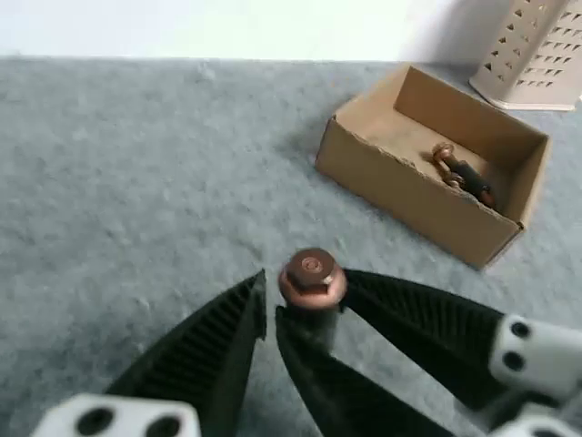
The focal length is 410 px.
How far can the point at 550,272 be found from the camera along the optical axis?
0.318 meters

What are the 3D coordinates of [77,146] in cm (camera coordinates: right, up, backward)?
(-15.3, 5.1, -29.7)

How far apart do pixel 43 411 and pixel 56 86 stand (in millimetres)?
261

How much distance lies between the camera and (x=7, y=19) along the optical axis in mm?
329

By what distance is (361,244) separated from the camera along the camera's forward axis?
0.292 m

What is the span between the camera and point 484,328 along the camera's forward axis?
11.4 cm

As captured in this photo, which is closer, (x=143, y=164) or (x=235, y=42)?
(x=143, y=164)

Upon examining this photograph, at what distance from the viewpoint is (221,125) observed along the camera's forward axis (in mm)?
351

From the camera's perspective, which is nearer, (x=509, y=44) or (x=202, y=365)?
(x=202, y=365)

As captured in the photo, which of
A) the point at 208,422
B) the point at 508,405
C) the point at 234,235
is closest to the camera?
the point at 208,422

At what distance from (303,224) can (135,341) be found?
0.441 ft

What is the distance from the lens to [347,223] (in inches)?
11.96

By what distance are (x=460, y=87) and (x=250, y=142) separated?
317 mm

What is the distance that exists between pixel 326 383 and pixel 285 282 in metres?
0.030

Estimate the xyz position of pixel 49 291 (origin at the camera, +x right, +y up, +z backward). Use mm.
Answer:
(-127, -39, -217)

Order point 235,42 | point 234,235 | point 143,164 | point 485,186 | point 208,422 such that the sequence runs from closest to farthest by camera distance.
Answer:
point 208,422, point 234,235, point 143,164, point 485,186, point 235,42

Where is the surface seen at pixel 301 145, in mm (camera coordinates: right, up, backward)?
(9, 63, -357)

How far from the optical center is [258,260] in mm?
262

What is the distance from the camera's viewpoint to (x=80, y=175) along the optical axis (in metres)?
0.278

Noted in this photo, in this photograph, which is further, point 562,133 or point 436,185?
point 562,133

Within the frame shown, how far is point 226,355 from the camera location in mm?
95

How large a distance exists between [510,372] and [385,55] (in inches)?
19.99

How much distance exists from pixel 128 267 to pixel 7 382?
7.8 cm
